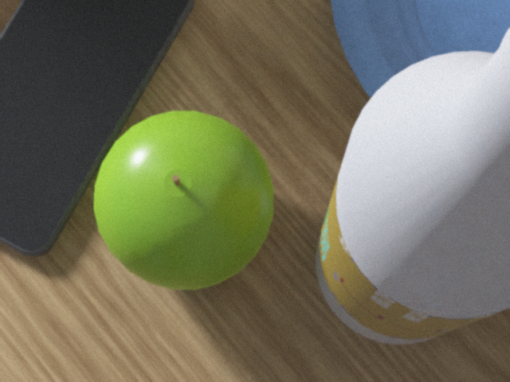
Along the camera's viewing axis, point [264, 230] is 44.2 centimetres out.
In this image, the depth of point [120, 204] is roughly 42.4 centimetres.
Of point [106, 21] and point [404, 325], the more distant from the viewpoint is point [106, 21].
